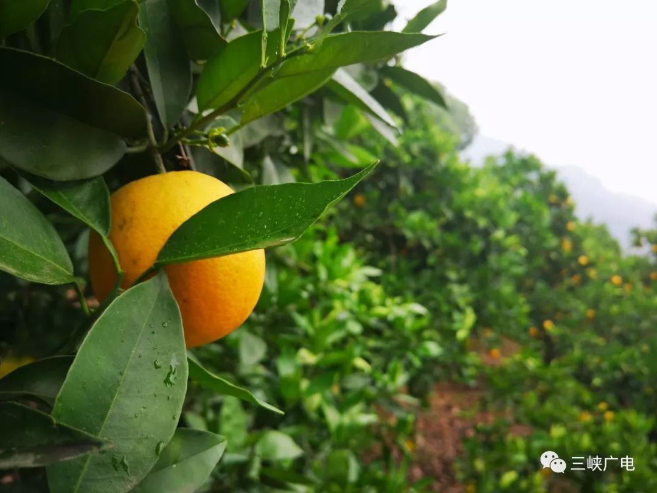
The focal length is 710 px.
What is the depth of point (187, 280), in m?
0.291
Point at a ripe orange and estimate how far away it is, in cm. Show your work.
Pixel: (188, 281)
Endpoints: (116, 190), (244, 321)
Apparent span = sqrt((244 - 116)**2 + (321 - 190)**2) = 183 px
True span ~ 7.7 cm
Distance from the camera = focal length * true span / apparent span = 710 * 7.7 / 183 = 29.9 cm
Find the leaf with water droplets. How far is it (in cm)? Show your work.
Pixel: (255, 220)
Endpoints: (158, 255), (375, 166)
Apparent span = sqrt((375 - 158)**2 + (255 - 166)**2) = 235 px
True span ~ 8.5 cm
Distance from the camera = focal length * true span / apparent span = 710 * 8.5 / 235 = 25.7 cm
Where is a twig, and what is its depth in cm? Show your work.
Pixel: (227, 105)
Endpoints: (160, 151), (306, 46)
Apparent span = sqrt((306 - 160)**2 + (151 - 46)**2) = 180 px
True span ~ 7.9 cm
Distance from the camera = focal length * true span / apparent span = 710 * 7.9 / 180 = 31.2 cm
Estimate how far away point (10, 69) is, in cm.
27.1
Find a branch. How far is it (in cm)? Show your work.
Pixel: (148, 119)
Endpoints: (132, 65), (162, 171)
Apparent span = sqrt((162 - 132)**2 + (171 - 65)**2) = 110 px
True span ~ 5.1 cm
Distance from the camera = focal length * true span / apparent span = 710 * 5.1 / 110 = 32.9 cm
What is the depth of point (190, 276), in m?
0.291
